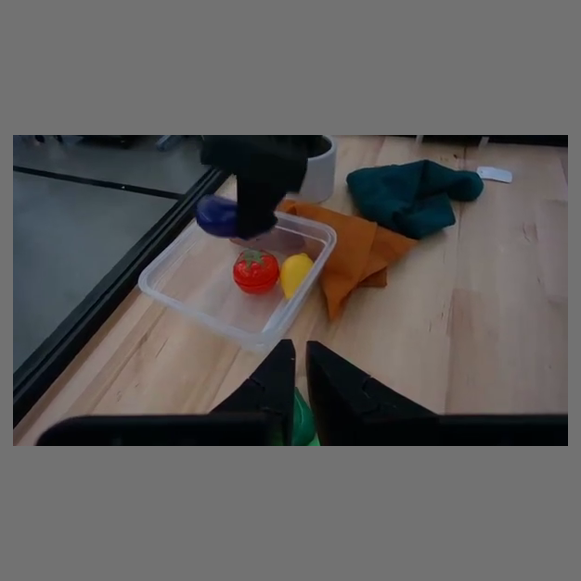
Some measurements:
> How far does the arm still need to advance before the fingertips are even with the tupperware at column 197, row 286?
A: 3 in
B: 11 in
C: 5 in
B
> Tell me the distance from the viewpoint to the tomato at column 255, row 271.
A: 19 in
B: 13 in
B
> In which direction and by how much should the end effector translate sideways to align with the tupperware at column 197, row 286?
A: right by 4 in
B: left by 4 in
B
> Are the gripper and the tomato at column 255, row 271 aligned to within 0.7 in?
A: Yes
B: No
B
